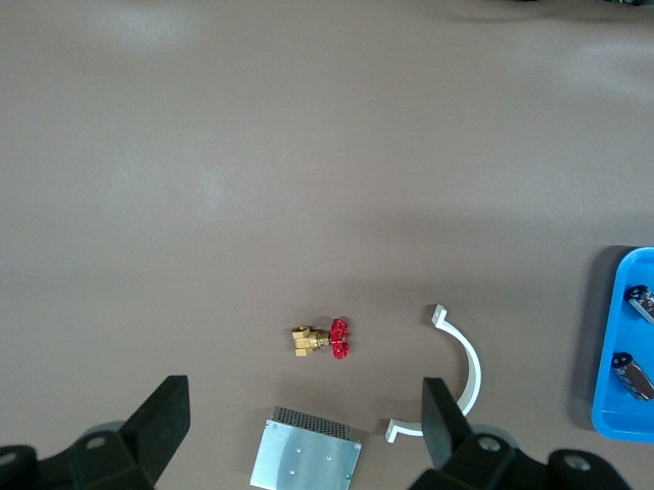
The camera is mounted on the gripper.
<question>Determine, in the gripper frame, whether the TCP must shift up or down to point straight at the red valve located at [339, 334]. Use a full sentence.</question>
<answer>In the gripper's frame, pointing straight at the red valve located at [339, 334] requires the gripper to move down.</answer>
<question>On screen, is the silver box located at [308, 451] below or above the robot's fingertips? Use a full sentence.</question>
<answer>In the camera image, the silver box located at [308, 451] is below the robot's fingertips.</answer>
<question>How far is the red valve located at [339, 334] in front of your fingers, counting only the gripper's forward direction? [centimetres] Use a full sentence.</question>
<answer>Counting only the direction the gripper points, the red valve located at [339, 334] is ahead of the jaw tips by 33.1 cm.</answer>
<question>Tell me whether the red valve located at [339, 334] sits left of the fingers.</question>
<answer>no</answer>
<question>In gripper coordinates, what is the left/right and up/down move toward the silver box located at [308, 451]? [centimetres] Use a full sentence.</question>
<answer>In the tool frame, pointing the fingers straight at the silver box located at [308, 451] calls for a shift of 2.0 cm to the left and 23.7 cm down.</answer>
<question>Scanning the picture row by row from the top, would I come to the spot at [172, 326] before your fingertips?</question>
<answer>Yes.</answer>
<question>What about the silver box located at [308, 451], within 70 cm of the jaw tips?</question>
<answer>yes</answer>
